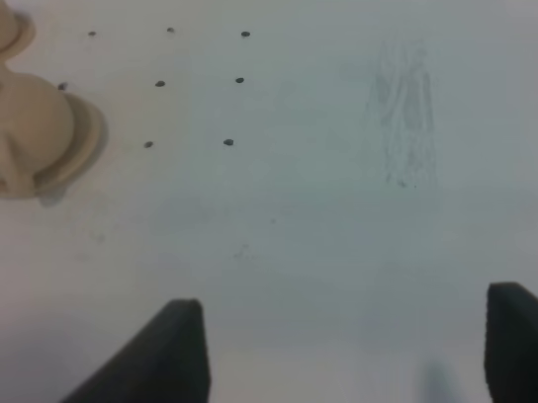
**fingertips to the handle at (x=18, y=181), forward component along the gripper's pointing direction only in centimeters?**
30.6

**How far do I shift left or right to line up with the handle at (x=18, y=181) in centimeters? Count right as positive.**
-20.8

